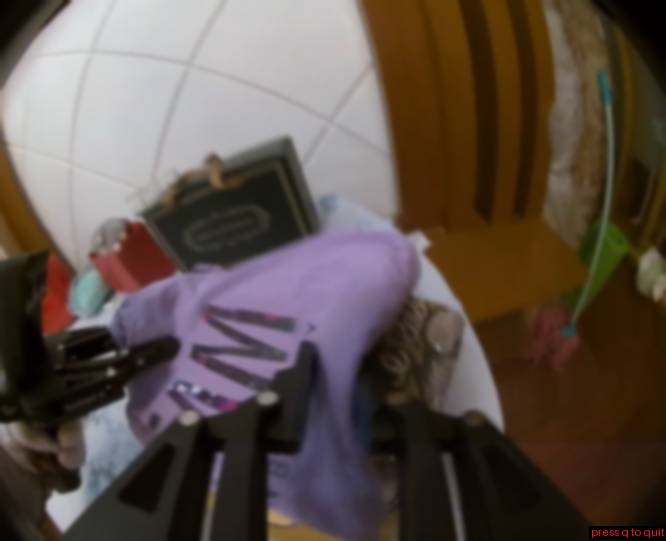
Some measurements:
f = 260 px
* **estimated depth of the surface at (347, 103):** 20.9 inches
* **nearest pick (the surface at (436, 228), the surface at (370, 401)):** the surface at (370, 401)
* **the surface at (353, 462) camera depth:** 3.5 inches
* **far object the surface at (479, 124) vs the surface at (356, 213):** the surface at (479, 124)
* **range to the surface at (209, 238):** 15.5 inches
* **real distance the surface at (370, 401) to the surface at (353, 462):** 1.5 inches
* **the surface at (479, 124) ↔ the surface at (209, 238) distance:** 31.1 inches
